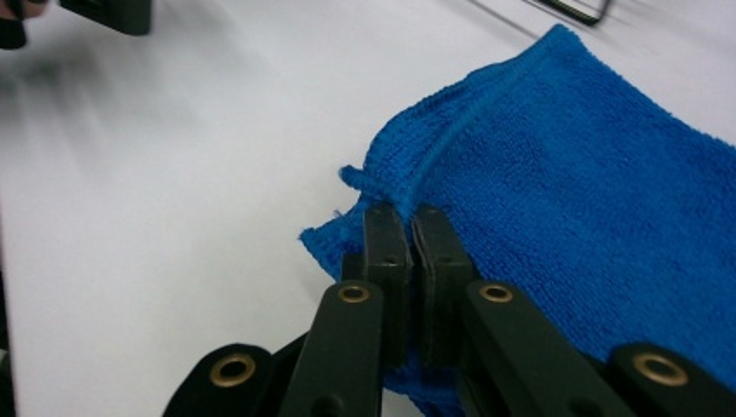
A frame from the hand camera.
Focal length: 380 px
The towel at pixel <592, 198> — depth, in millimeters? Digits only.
123
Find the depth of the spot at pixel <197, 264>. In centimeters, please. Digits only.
17.3
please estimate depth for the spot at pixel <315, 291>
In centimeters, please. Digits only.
15.8
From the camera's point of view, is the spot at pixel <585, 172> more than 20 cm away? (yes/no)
no
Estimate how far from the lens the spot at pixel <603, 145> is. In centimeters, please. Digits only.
13.6
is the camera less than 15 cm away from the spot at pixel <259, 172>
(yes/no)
no
